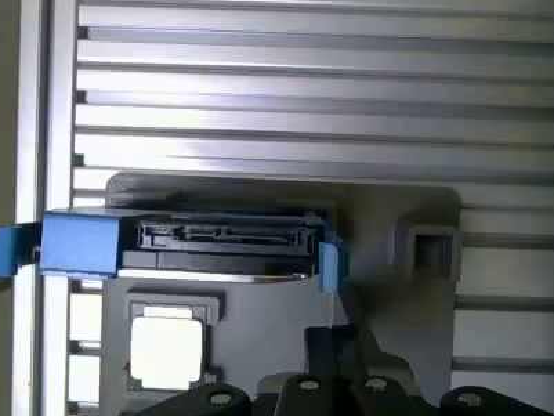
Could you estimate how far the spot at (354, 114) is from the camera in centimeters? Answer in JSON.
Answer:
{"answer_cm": 33.2}
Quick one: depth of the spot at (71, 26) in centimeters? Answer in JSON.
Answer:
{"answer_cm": 33.7}
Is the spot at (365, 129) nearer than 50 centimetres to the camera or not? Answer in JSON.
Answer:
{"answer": true}
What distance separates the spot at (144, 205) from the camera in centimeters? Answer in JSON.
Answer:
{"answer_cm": 32.9}
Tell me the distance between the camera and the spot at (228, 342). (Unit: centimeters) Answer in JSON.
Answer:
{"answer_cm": 33.5}
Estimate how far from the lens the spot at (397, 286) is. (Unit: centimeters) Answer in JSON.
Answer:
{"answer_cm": 33.3}
